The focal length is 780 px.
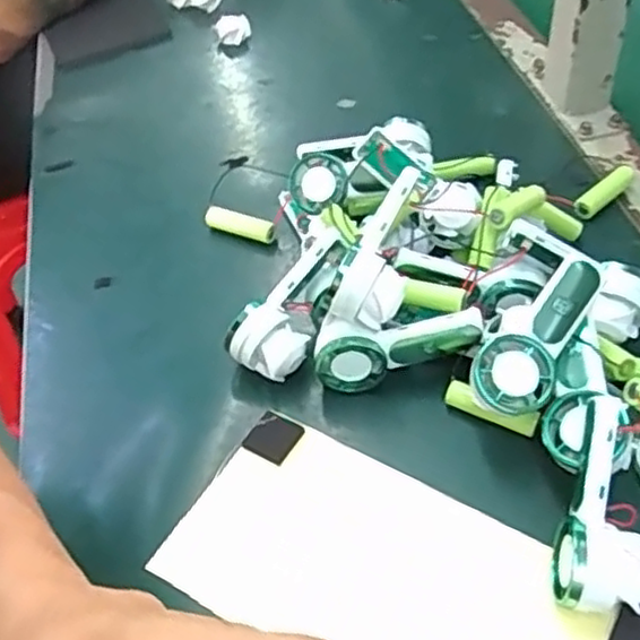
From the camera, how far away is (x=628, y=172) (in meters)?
0.564

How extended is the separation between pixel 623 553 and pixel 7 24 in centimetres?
76.5

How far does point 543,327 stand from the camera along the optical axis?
0.410 meters

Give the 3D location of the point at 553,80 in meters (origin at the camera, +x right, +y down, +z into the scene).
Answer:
(0.197, -0.202, 0.656)

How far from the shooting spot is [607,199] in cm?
55.7

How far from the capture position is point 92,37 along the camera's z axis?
32.61 inches

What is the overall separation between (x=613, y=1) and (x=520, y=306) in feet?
0.910

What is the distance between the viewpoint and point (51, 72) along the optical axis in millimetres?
761

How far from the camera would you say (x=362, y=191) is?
0.532 meters

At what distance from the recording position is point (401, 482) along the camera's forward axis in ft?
1.377

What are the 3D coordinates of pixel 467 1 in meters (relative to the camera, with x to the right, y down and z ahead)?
(0.154, -0.332, 0.810)

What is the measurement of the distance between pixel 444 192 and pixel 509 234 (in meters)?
0.050

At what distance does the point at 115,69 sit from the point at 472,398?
1.760 feet

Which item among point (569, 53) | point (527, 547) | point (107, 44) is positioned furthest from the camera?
point (107, 44)

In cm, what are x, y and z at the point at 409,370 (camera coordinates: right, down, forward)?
(5.3, 3.0, 45.7)

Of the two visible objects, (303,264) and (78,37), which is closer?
(303,264)

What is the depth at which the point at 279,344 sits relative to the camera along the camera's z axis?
1.498 feet

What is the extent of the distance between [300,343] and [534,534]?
16.6 cm

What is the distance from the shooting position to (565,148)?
0.595 m

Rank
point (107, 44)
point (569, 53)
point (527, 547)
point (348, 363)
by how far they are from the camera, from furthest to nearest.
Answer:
point (107, 44)
point (569, 53)
point (348, 363)
point (527, 547)

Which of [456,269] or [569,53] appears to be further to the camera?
[569,53]

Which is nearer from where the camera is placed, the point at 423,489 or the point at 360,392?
the point at 423,489

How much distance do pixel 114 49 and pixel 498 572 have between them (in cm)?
66.6
